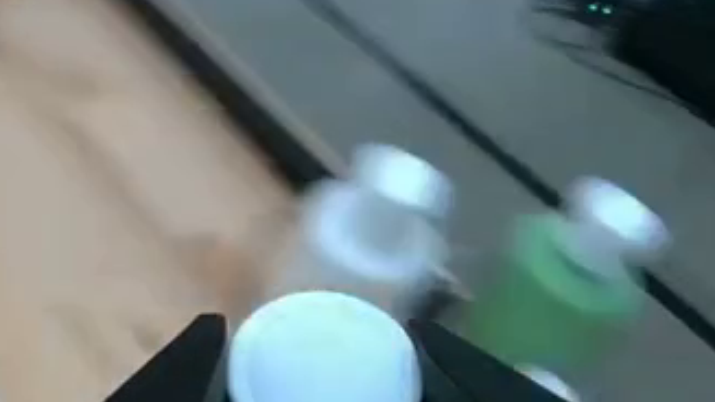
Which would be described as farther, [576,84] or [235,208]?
[576,84]

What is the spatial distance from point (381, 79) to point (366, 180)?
6.588ft

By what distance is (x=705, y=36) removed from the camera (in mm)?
2664

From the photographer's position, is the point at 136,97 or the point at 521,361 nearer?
the point at 521,361

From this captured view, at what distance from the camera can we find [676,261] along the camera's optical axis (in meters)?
2.055

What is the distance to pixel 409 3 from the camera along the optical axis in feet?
8.586

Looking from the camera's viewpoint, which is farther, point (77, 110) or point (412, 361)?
point (77, 110)

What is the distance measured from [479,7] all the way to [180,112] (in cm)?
244.2

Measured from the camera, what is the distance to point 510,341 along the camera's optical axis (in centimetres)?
29.7

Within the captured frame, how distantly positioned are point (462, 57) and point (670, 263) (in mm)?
918

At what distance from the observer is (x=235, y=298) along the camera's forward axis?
15.52 inches

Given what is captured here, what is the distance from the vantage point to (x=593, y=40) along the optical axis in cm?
286.2

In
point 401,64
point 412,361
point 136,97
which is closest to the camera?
point 412,361

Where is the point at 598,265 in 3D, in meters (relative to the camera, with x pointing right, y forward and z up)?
(0.087, 0.276, -0.024)

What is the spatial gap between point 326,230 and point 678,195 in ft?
7.364

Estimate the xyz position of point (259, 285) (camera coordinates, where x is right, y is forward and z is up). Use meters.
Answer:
(-0.058, 0.407, -0.049)

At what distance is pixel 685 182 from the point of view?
2348mm

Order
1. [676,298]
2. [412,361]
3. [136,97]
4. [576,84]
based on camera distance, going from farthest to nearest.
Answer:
[576,84], [676,298], [136,97], [412,361]

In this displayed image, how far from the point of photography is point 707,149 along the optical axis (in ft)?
8.305

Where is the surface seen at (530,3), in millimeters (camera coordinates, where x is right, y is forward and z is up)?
(654, 2913, 765)

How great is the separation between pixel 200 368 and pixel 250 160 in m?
0.400

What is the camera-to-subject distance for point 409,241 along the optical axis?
0.255m

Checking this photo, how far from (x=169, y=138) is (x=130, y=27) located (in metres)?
0.126
